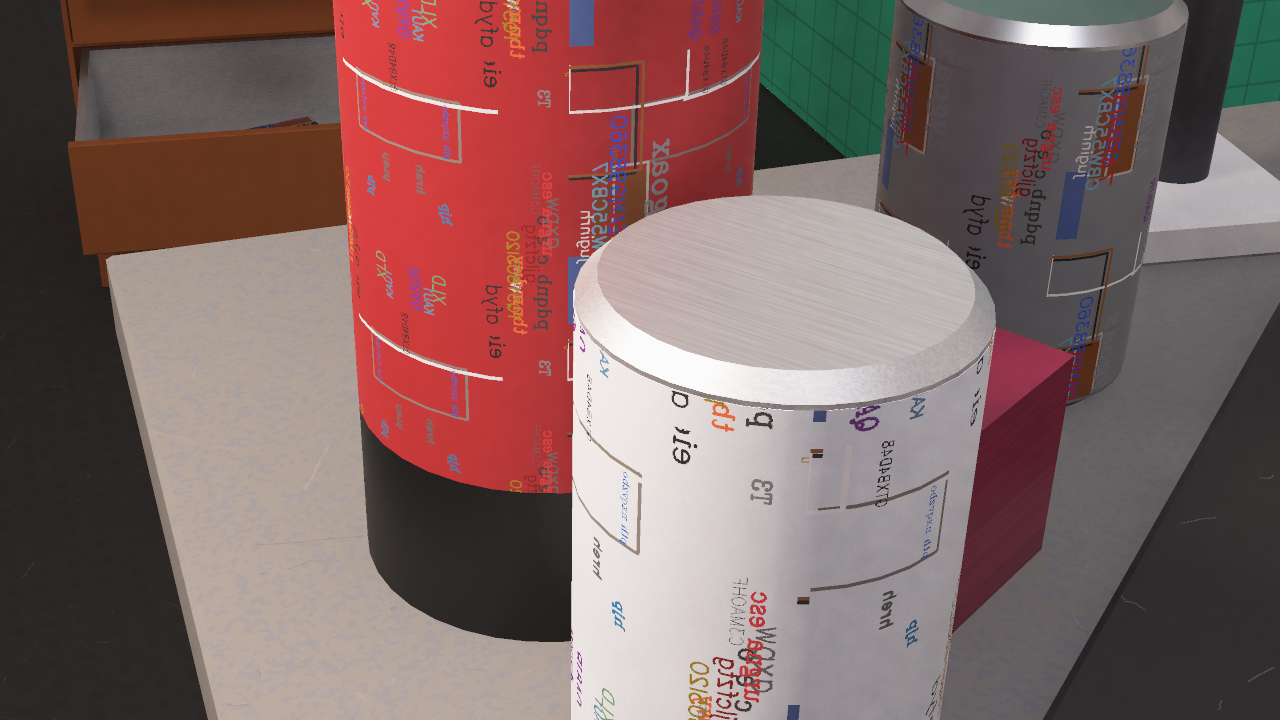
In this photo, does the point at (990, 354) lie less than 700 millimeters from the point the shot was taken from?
yes
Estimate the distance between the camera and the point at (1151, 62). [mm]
roughly 435 millimeters
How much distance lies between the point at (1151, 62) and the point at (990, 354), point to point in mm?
roughly 163 millimeters
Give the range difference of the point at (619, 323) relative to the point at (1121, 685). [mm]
roughly -72 millimeters
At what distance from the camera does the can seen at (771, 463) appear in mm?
roughly 285 millimeters
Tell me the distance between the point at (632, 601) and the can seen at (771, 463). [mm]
roughly 43 millimeters
